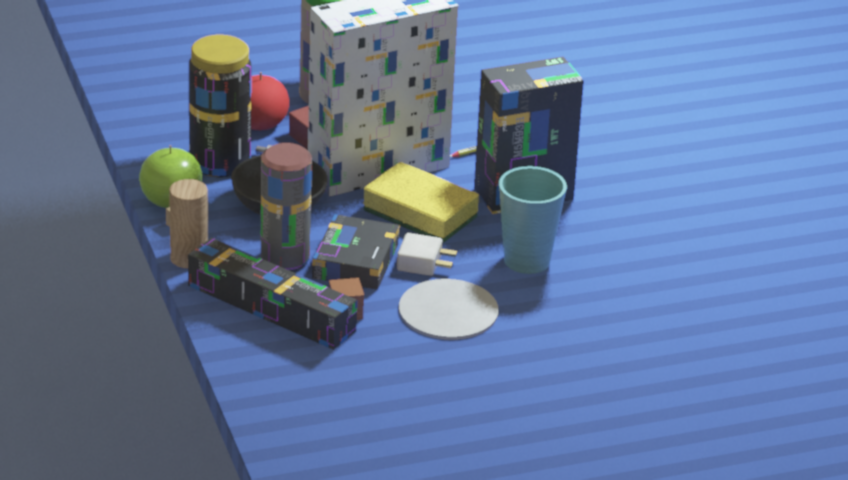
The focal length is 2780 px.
Need the farther of the box located at (380, 88) and the surface at (61, 130) from the camera. the surface at (61, 130)
Need the farther of the surface at (473, 350) and the surface at (764, 89) from the camera. the surface at (764, 89)
Quick check: how far is the box located at (380, 88) from the coaster located at (448, 309), in m? 0.28 meters
The cylinder located at (187, 219) is how far from the camera, in m? 2.94 meters
